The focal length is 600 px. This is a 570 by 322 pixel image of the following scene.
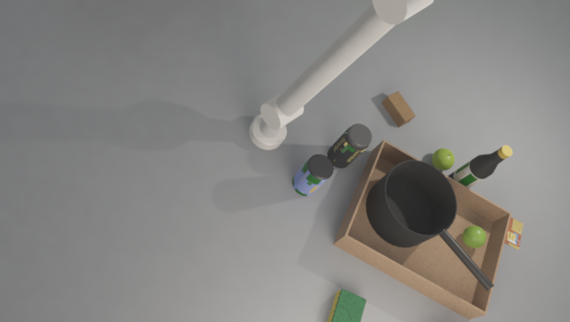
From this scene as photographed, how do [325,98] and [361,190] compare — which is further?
[325,98]

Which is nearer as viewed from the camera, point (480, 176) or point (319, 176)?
point (319, 176)

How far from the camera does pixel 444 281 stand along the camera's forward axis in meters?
1.532

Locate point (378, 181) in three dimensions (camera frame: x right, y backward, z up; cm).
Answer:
(24.2, -155.3, -5.3)

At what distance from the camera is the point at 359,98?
168.2cm

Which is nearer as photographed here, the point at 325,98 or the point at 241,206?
the point at 241,206

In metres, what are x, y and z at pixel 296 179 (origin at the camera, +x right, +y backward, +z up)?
(0.029, -1.474, -0.046)

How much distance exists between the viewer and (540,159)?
5.919 ft

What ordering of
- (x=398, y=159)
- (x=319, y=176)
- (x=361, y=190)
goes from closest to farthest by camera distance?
(x=319, y=176)
(x=361, y=190)
(x=398, y=159)

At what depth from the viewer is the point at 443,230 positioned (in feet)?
4.776

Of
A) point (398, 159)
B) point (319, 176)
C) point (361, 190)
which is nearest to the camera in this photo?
point (319, 176)

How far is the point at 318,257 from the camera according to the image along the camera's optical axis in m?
1.452

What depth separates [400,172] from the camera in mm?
1567

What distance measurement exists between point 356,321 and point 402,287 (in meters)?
0.178

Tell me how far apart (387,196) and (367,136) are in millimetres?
203

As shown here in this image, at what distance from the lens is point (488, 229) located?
5.380 ft

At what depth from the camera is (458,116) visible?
69.73 inches

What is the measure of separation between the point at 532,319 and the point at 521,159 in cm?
47.6

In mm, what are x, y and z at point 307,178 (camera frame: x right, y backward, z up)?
(54, -1422, -41)

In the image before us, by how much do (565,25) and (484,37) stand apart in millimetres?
373

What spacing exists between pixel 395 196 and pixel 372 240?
145 millimetres

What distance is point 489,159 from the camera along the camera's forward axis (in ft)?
4.948

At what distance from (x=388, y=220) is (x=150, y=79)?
685 mm
